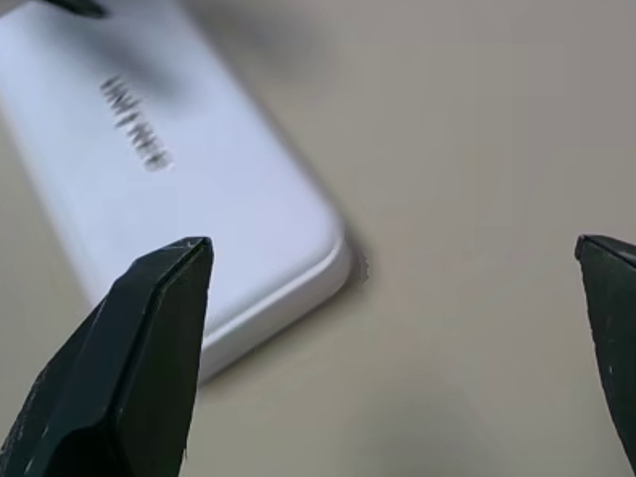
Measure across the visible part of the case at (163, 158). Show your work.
Real size ≈ 9.6 cm
Edge pixels: (57, 230), (253, 98)
Size in pixels = √((253 − 57)² + (230 − 98)²) = 236 px
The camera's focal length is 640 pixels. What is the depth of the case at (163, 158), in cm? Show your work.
Depth = focal length × real size ÷ size in pixels = 640 × 9.6 ÷ 236 = 26.0 cm
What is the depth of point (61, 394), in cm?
7.8
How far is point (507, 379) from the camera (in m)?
0.211
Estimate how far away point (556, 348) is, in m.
0.214
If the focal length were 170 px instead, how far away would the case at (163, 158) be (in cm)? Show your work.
Depth = focal length × real size ÷ size in pixels = 170 × 9.6 ÷ 236 = 6.9 cm
